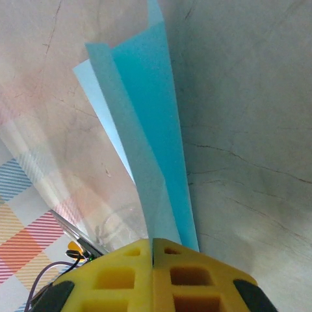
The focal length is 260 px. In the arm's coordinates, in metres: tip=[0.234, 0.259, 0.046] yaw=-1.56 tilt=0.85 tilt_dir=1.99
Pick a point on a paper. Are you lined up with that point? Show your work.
Paper: pixel (155, 130)
Where the gripper would land, going straight down: (212, 196)
Error right in the picture ~ -0.024 m
Error up in the picture ~ 0.030 m
Picture right, in the arm's axes = (cos(yaw), sin(yaw)) = (cos(-1.56), sin(-1.56)) = (0.011, -1.000)
Picture up, in the arm's axes = (-sin(yaw), cos(yaw)) = (1.000, 0.011)
Move = error right * picture right + error up * picture up = -0.024 * (0.011, -1.000) + 0.030 * (1.000, 0.011) = (0.030, 0.024) m
Target = tip + move = (0.234, 0.259) + (0.030, 0.024) = (0.264, 0.283) m
Length of the move = sqrt(0.030**2 + 0.024**2) = 0.038 m
Lined up (within 0.02 m)? 0.038 >= 0.02, so no
